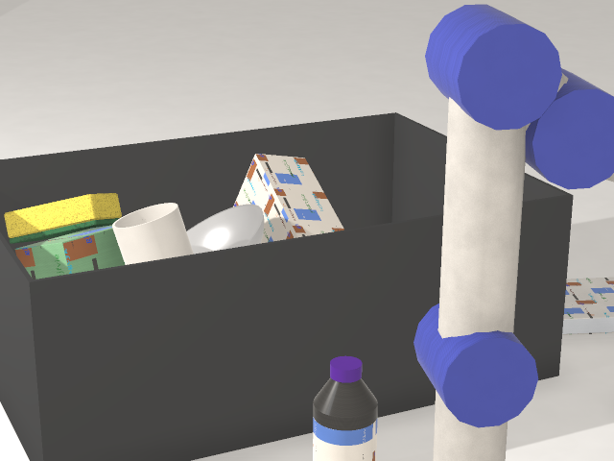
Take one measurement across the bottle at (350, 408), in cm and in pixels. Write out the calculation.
Physical size ~ 6.0 cm
Edge pixels: (313, 408), (377, 408)
Size in pixels = 377 - 313 = 64 px
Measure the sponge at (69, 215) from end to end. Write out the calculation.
Physical size ~ 13.0 cm
Edge pixels: (6, 229), (119, 205)
Size in pixels = sqrt((119 - 6)**2 + (229 - 205)**2) = 116 px
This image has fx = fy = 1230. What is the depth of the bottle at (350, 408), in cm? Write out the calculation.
Depth = focal length * physical size / size in pixels = 1230 * 6.0 / 64 = 115.3 cm
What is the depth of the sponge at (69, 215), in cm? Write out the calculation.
Depth = focal length * physical size / size in pixels = 1230 * 13.0 / 116 = 137.8 cm
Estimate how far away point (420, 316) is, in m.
1.31
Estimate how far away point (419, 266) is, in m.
1.29
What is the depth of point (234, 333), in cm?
122.3
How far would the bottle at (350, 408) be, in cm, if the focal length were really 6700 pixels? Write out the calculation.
Depth = focal length * physical size / size in pixels = 6700 * 6.0 / 64 = 628.1 cm
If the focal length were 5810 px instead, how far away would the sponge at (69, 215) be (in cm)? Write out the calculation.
Depth = focal length * physical size / size in pixels = 5810 * 13.0 / 116 = 651.1 cm
